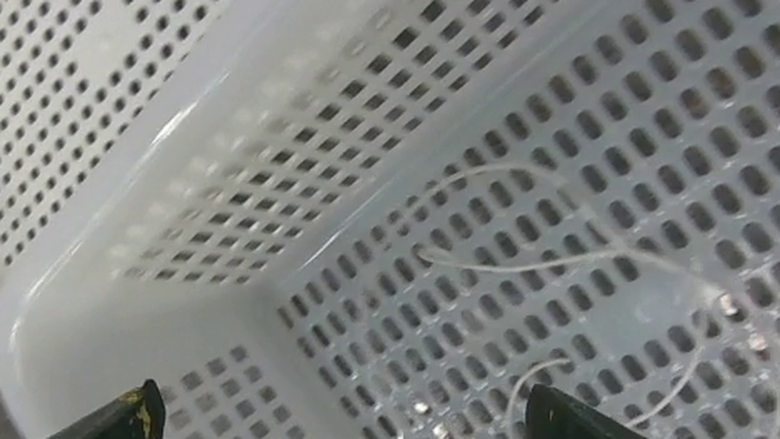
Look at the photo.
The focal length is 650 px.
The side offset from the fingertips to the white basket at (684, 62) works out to 11.2 centimetres right.
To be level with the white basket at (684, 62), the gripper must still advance 11.9 centimetres.
